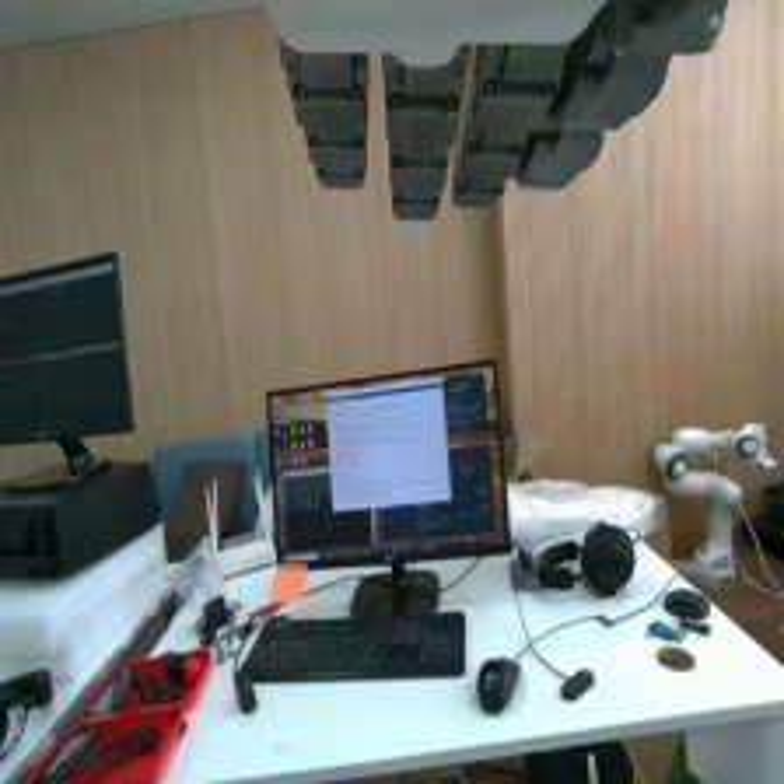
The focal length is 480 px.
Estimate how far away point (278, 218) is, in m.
2.750
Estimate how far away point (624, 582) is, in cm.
100.1
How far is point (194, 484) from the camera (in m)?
2.426
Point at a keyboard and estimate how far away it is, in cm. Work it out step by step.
Pixel: (428, 645)
Edge pixels: (253, 651), (463, 644)
Span in the image = sqrt((463 - 253)**2 + (651 - 644)**2) = 210 px
Real span ~ 42.8 cm
Depth = focal length * real span / span in the image = 480 * 42.8 / 210 = 97.8 cm
